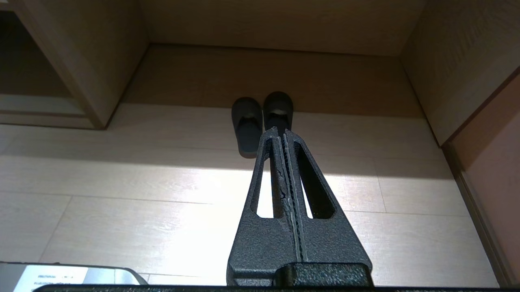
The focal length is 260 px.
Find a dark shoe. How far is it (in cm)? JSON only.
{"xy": [246, 110], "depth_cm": 92.2}
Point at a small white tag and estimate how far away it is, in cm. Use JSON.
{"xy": [40, 276], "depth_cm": 41.8}
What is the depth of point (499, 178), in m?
0.690
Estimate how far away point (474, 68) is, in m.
0.759
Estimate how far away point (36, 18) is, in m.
0.605
